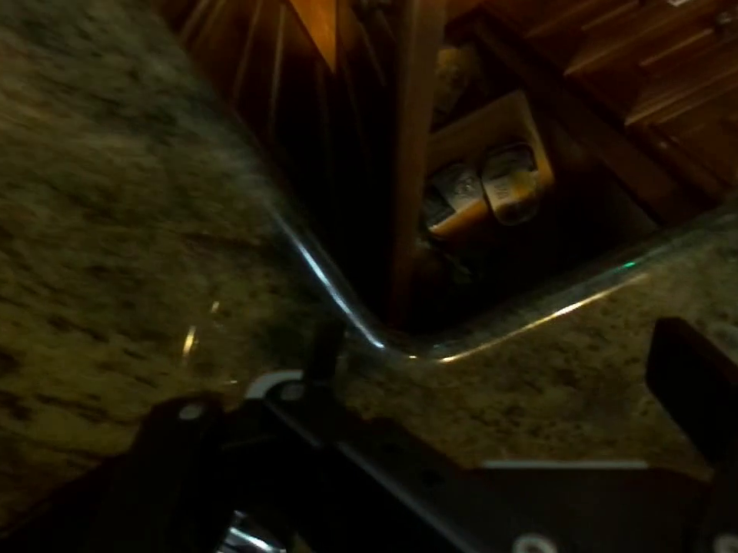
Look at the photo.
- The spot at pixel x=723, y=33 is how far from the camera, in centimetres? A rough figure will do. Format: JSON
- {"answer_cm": 57}
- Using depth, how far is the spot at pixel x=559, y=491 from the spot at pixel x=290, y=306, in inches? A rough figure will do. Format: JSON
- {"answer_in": 12}
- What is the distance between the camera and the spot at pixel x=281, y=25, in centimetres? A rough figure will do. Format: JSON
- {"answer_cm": 79}
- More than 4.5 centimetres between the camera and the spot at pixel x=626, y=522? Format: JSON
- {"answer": true}
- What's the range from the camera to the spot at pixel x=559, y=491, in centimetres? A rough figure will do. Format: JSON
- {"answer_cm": 9}
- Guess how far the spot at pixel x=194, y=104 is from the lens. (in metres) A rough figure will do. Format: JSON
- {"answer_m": 0.30}
